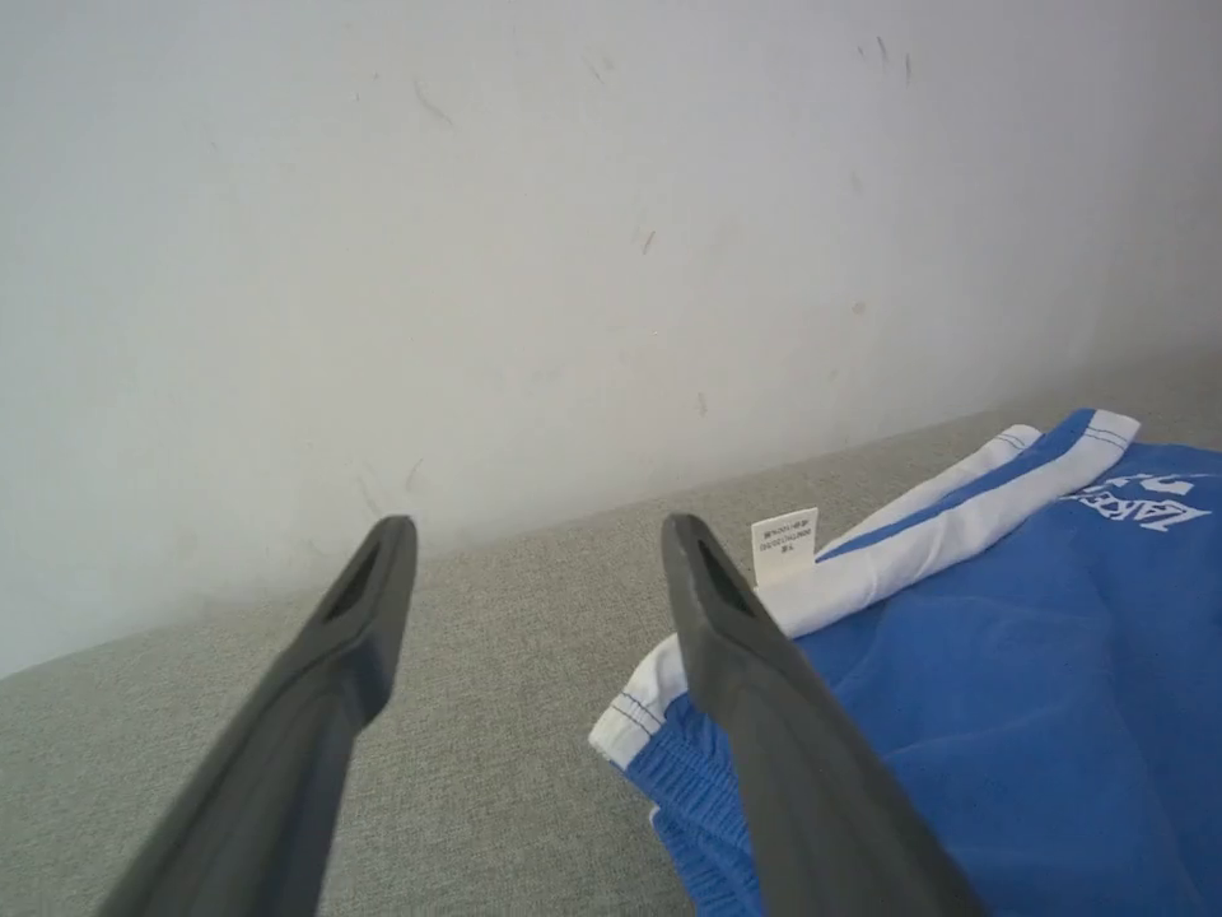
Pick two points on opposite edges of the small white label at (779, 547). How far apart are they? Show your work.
Actual span ≈ 2.4 cm
Endpoints: (752, 555), (814, 539)
Span in pixels = √((814 − 752)² + (555 − 539)²) = 64 px
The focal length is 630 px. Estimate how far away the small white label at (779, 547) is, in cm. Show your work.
Distance = focal length × actual span / span in pixels = 630 × 2.4 / 64 = 23.6 cm
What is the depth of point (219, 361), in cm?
39.6
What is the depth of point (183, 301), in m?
0.373
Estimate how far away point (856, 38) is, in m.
0.360
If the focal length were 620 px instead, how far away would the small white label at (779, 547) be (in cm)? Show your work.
Distance = focal length × actual span / span in pixels = 620 × 2.4 / 64 = 23.2 cm
